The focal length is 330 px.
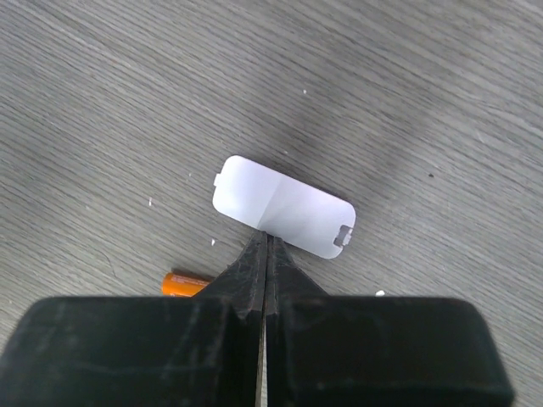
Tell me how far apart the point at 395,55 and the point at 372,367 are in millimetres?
128

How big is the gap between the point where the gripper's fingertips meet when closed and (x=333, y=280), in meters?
0.04

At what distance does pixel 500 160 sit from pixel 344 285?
0.271 feet

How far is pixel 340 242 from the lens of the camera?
0.15 meters

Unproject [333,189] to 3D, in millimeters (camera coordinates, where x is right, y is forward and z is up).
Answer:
(26, 143, 6)

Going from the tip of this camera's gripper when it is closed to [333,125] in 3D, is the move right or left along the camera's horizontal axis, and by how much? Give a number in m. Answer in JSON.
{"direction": "right", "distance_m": 0.028}

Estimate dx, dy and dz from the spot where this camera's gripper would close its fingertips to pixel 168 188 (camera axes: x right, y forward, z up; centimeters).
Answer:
(-4.5, 0.2, 2.5)

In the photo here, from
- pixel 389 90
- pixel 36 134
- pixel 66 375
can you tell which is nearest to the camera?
pixel 66 375

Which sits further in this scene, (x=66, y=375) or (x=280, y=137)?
(x=280, y=137)

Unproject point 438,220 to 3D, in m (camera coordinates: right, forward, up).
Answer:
(0.070, 0.141, -0.008)

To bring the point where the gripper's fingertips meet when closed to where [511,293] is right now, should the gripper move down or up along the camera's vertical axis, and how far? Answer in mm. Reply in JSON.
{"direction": "down", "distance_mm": 22}

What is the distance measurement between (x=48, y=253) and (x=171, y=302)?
0.556 ft

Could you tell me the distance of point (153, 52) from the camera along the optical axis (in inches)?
5.45

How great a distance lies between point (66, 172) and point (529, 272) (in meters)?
0.21

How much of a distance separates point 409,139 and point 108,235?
14.4 centimetres

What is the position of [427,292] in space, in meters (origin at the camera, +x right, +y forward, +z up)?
(0.069, 0.148, -0.040)

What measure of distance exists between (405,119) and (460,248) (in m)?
0.06

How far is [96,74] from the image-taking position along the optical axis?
0.470 ft

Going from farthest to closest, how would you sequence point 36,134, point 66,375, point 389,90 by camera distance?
point 36,134
point 389,90
point 66,375

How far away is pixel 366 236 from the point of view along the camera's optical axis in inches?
5.74

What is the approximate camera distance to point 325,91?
0.13 m

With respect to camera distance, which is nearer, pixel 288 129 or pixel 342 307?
pixel 342 307

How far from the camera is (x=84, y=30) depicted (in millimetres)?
140

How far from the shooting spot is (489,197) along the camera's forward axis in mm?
136

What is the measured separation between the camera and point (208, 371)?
0.03m

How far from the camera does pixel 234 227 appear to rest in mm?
152

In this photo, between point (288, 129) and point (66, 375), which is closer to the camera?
point (66, 375)
